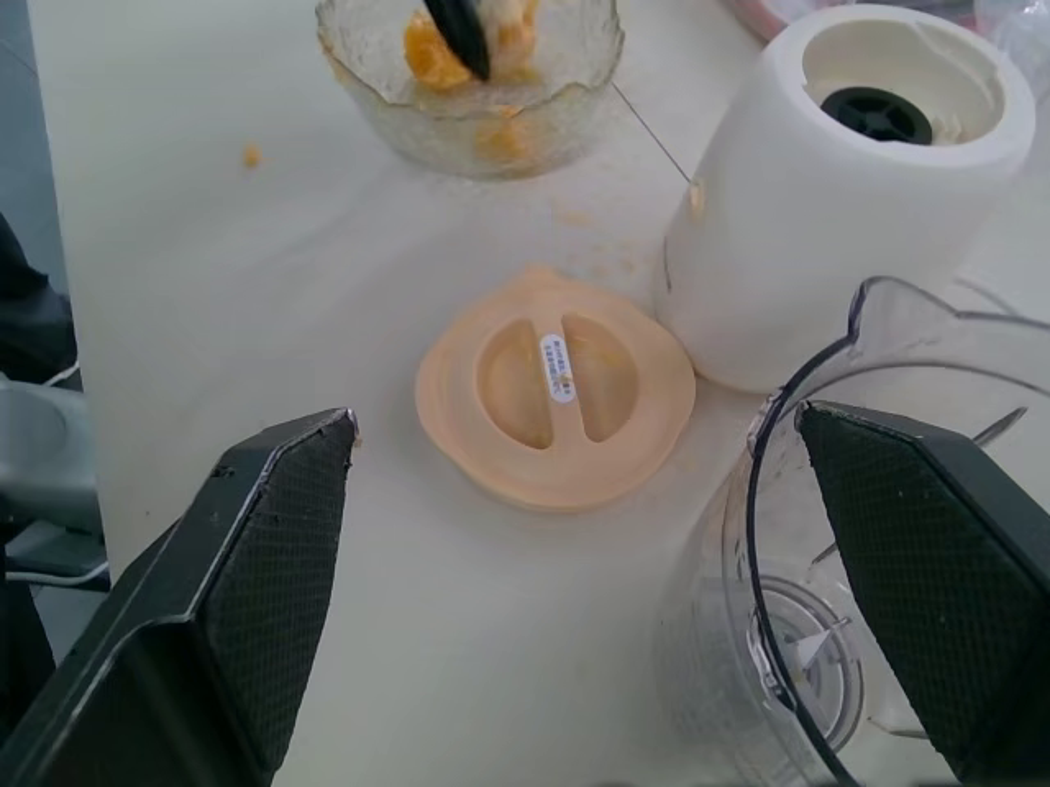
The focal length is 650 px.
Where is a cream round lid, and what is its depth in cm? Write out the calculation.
Position in the image: (555, 392)
Edge pixels: (459, 316), (654, 472)
Apparent span = sqrt((654 - 459)^2 + (472 - 316)^2) = 250 px
Actual span: about 11.7 cm
Distance from the camera = focal length * actual span / apparent span = 650 * 11.7 / 250 = 30.4 cm
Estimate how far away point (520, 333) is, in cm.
32.1
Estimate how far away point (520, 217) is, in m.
0.387
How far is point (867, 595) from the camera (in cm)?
8.4
